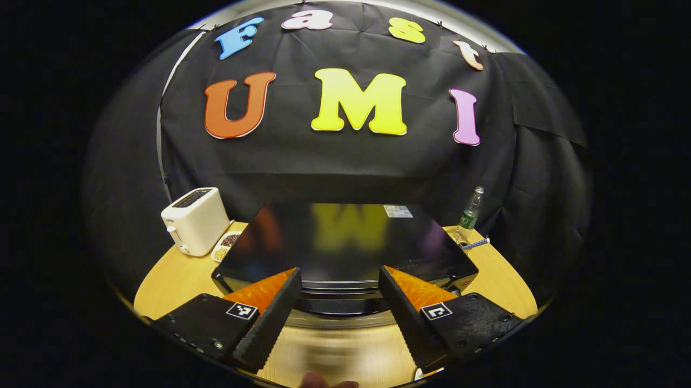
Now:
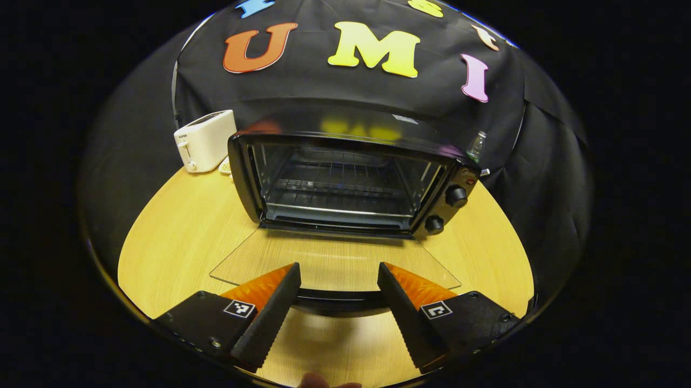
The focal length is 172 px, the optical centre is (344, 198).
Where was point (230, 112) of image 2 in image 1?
[216, 191]
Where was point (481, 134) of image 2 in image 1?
[479, 191]
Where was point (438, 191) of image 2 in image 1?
hidden
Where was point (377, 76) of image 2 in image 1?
[365, 139]
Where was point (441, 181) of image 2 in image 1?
hidden
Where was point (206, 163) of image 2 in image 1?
[197, 249]
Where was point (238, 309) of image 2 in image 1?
on the gripper
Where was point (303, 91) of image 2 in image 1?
[289, 165]
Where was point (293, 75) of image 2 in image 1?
[277, 147]
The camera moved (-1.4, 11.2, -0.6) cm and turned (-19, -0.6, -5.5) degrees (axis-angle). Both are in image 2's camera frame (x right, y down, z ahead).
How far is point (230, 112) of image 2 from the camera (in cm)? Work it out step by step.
In image 1: (216, 191)
Lens distortion: too large to triangulate
Depth: about 39.1 cm
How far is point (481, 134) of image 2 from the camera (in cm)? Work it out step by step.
In image 1: (479, 191)
Lens distortion: too large to triangulate
Depth: about 36.8 cm
